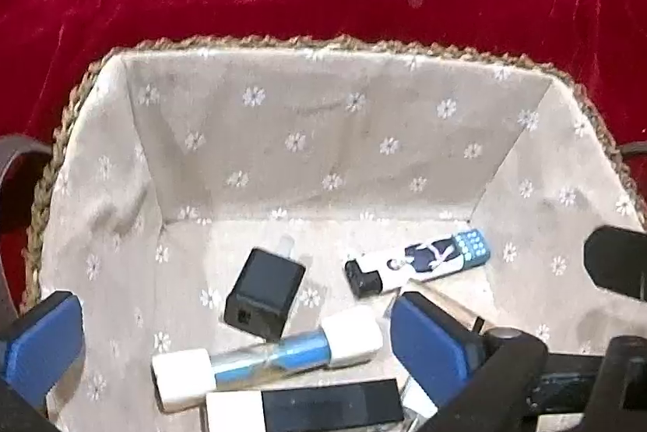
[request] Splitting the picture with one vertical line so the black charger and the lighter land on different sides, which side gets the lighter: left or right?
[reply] right
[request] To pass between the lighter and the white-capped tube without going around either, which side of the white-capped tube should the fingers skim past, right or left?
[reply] right
